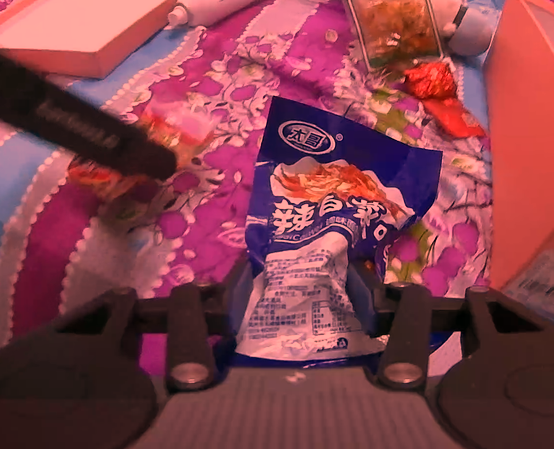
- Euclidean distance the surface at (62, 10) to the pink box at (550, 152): 647 mm
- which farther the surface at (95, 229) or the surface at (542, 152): The surface at (95, 229)
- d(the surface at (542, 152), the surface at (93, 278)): 280 mm
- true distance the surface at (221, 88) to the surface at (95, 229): 177 mm
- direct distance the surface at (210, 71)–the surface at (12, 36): 376 mm
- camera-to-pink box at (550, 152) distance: 156 mm
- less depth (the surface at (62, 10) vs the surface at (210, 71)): The surface at (210, 71)
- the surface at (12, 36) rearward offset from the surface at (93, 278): 189 mm
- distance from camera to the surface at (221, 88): 316 mm
